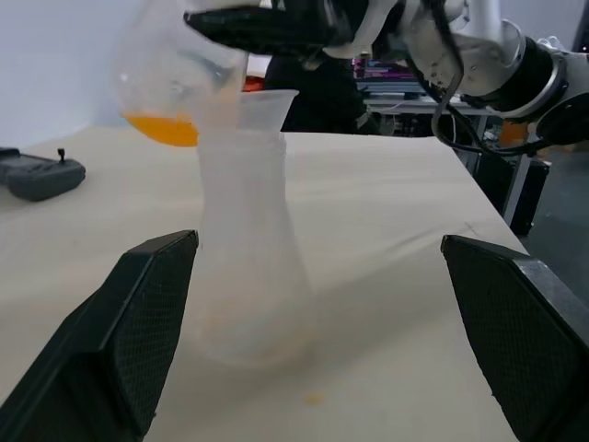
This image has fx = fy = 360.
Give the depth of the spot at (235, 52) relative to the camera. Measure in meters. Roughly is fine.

0.21 m or so.

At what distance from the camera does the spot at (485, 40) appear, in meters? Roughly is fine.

Close to 0.26 m.

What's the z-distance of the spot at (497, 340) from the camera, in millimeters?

75 mm.

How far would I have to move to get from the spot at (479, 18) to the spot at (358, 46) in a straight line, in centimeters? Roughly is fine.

I get 9 cm.

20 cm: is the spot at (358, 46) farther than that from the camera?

Yes

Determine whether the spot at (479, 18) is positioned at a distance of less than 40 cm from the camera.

Yes

